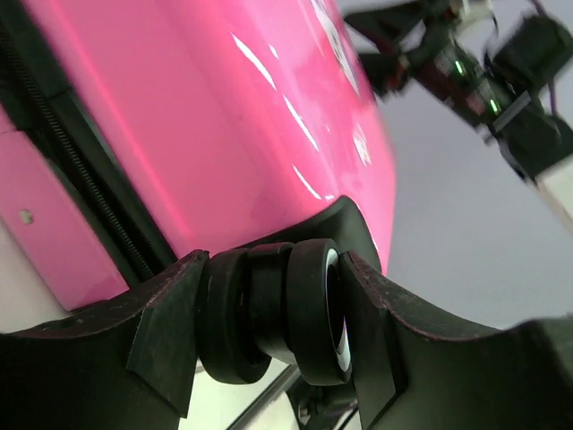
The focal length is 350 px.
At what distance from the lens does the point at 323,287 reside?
11.4cm

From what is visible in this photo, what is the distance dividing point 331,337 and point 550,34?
408 mm

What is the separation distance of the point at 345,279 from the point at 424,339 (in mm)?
65

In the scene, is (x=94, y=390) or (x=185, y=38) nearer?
(x=94, y=390)

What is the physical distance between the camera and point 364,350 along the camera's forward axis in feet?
0.362

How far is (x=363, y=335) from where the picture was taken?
0.359 feet

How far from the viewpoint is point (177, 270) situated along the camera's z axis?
0.121 meters

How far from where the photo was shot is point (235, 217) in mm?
179

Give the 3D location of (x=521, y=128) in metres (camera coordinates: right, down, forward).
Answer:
(0.251, -0.093, 0.355)

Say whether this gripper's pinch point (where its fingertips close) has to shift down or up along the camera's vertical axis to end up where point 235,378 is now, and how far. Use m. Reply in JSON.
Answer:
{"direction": "down", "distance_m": 0.037}

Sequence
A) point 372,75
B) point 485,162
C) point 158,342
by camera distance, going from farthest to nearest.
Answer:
point 485,162 > point 372,75 > point 158,342

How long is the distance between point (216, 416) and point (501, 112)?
1.414ft

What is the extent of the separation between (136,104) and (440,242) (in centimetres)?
68.8

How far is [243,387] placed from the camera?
389 millimetres

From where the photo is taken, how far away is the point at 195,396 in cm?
32.9

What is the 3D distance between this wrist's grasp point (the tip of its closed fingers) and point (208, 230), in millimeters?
50

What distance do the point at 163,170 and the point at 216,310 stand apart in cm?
9.4

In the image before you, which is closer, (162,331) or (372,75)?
(162,331)

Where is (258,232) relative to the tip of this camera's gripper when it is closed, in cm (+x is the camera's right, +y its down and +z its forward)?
(-0.6, -0.9, 2.8)

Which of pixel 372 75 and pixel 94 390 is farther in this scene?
pixel 372 75

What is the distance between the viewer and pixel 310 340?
0.113 m

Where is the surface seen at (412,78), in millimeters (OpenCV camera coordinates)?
(151, -160, 394)

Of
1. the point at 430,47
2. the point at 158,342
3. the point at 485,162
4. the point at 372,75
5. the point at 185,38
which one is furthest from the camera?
the point at 485,162

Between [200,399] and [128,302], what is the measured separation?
0.943 feet

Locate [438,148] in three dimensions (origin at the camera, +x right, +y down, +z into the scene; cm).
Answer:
(32.4, -14.4, 70.9)

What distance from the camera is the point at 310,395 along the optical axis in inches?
19.68

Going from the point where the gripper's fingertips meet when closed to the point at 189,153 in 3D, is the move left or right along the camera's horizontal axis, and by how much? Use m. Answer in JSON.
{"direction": "left", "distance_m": 0.040}
